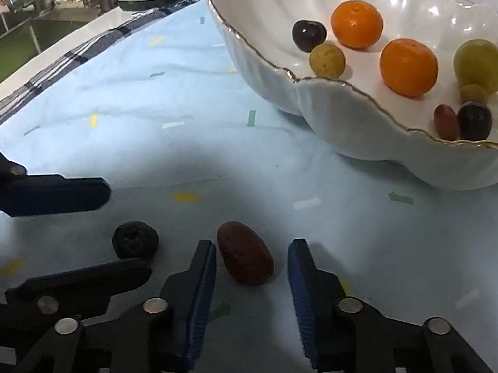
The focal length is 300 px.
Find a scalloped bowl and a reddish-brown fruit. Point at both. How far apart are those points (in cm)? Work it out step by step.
Scalloped bowl: at (410, 143), depth: about 10.1 cm
Reddish-brown fruit: at (246, 259), depth: about 12.1 cm
Gap across the image: about 7.6 cm
Depth gap = 12.1 - 10.1 = 2.0 cm
Distance = sqrt(gap across the image^2 + depth gap^2) = sqrt(7.6^2 + 2.0^2) = 7.9 cm
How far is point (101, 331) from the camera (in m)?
0.07
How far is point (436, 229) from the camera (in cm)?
13.3
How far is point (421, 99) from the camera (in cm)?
19.5
